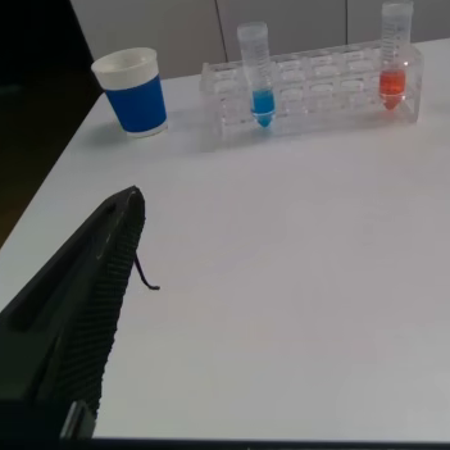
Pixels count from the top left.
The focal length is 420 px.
Q: Determine whether the blue-and-white paper cup is narrower than 2.6 cm. Answer in JSON.
A: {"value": false}
Q: Sanity check: how long is the blue-and-white paper cup really (centimetres)? Round it. Answer in JSON.
A: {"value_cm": 11}
Q: distance from camera to the blue-and-white paper cup (centimetres)? Round it. Answer in JSON.
A: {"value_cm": 47}
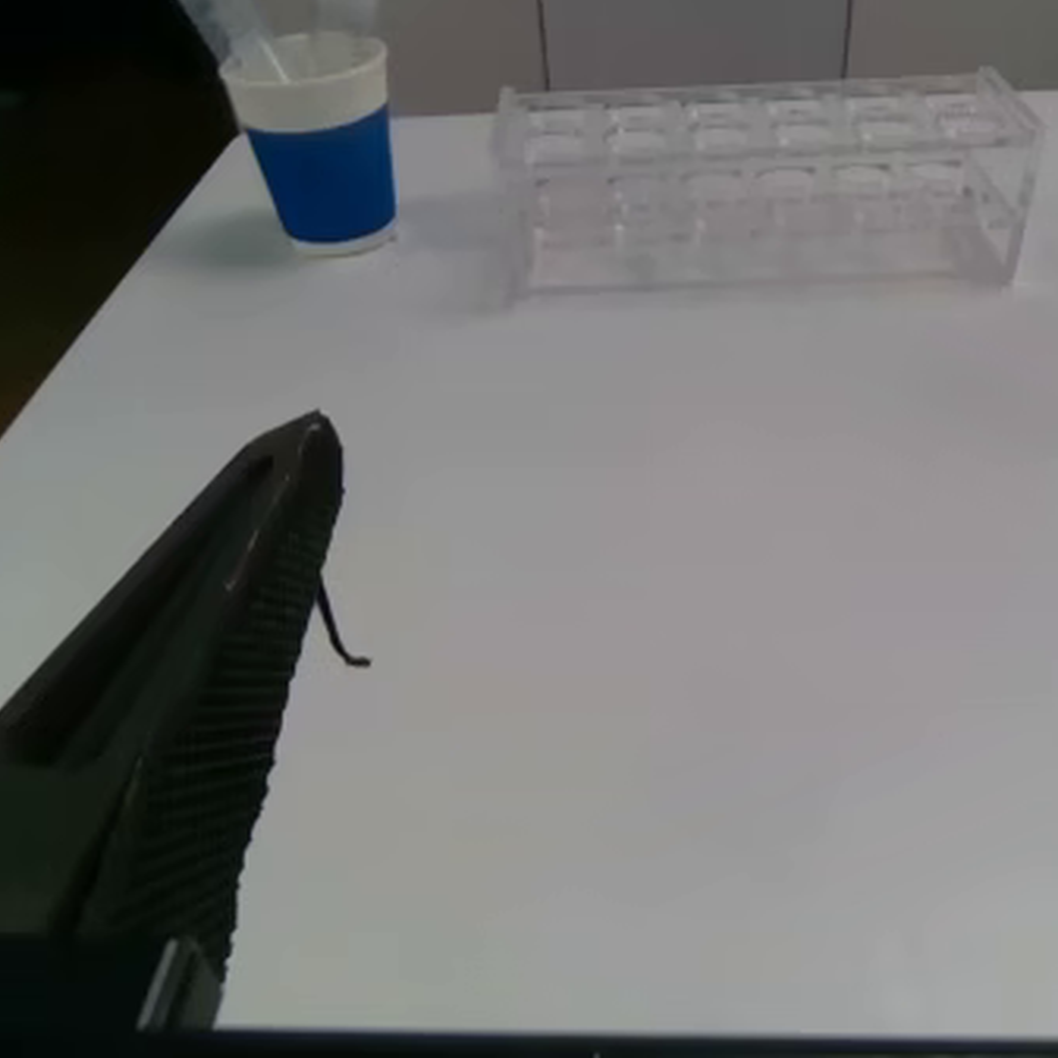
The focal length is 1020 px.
Q: Determine whether the blue paper cup located at (312, 117) is narrower than 10 cm. Answer in JSON.
A: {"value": true}
Q: Sanity check: how long is the blue paper cup located at (312, 117) really (centimetres)? Round it. Answer in JSON.
A: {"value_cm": 11}
Q: distance from camera to the blue paper cup located at (312, 117) (centimetres)? Round it. Answer in JSON.
A: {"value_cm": 47}
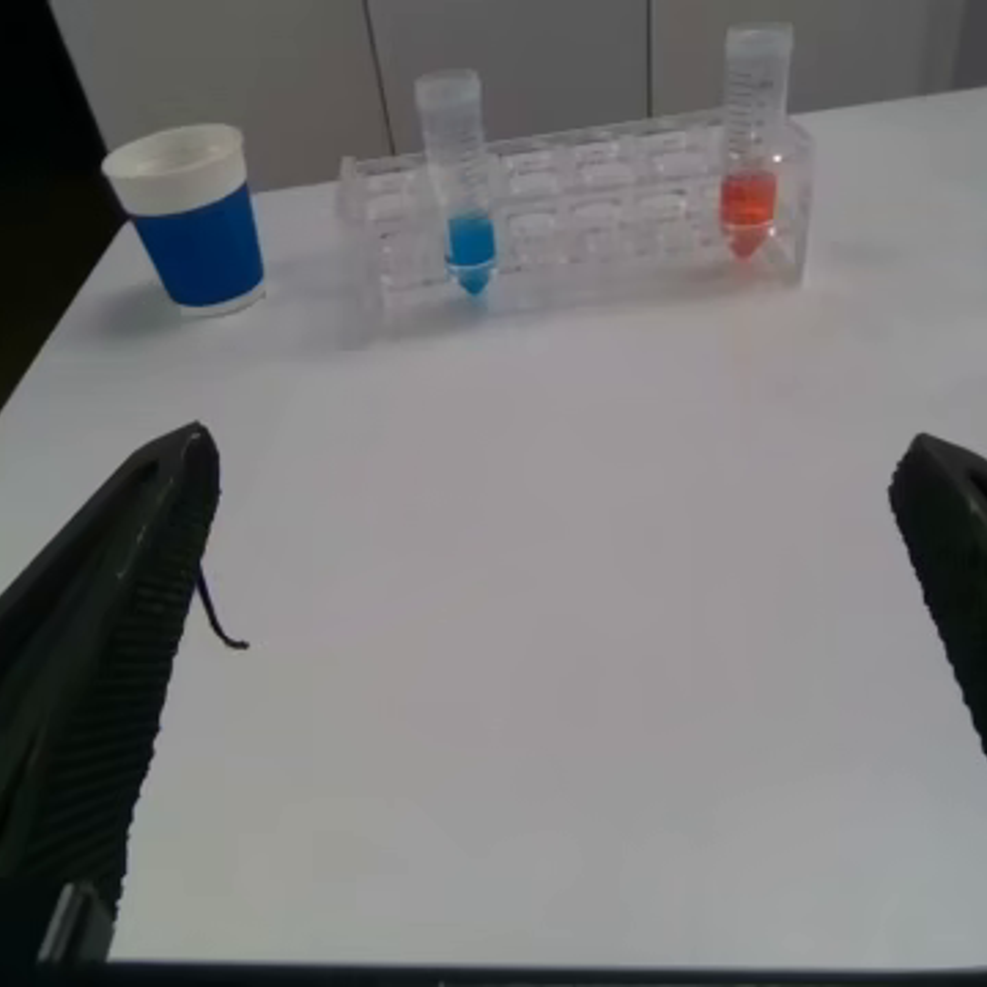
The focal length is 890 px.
Q: distance from camera to the blue-and-white paper cup (centimetres)? Round it. Answer in JSON.
A: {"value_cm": 46}
